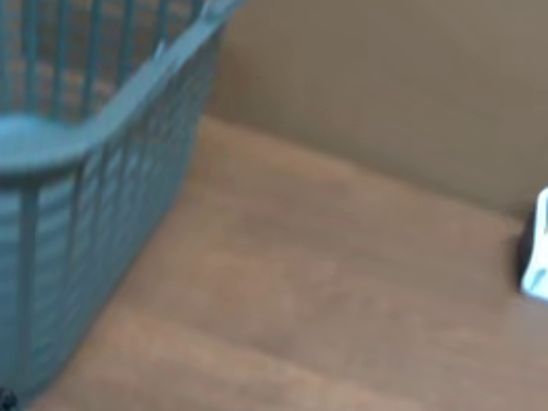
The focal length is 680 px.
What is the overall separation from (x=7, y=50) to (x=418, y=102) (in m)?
0.481

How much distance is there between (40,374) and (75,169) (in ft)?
0.724

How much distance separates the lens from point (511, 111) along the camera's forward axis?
0.821m

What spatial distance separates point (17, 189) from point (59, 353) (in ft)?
0.688

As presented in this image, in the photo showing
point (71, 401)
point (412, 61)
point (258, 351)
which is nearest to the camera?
point (71, 401)

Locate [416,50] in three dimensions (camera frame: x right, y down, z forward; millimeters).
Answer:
(178, -193, 819)

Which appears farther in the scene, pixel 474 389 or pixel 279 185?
pixel 279 185

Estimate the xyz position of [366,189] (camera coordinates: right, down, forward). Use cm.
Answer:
(12.4, -2.1, 88.3)

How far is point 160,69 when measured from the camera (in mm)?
431

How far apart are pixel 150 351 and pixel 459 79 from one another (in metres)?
0.488

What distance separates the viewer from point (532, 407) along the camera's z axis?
0.640m

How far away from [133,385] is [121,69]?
34.1 cm

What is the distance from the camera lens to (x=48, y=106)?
815 mm

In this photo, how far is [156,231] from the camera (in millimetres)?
748

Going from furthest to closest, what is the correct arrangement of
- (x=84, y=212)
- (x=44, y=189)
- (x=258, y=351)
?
(x=258, y=351), (x=84, y=212), (x=44, y=189)

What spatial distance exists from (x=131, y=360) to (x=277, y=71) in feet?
1.446

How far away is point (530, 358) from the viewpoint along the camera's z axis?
691 mm

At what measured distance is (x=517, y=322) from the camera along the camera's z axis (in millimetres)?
731

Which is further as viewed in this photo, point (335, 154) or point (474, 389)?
point (335, 154)

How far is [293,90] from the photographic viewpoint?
2.956 ft

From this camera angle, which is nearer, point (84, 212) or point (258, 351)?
point (84, 212)

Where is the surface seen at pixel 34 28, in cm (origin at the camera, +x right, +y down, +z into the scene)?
(-25.3, -19.2, 76.0)

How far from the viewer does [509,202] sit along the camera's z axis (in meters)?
0.891
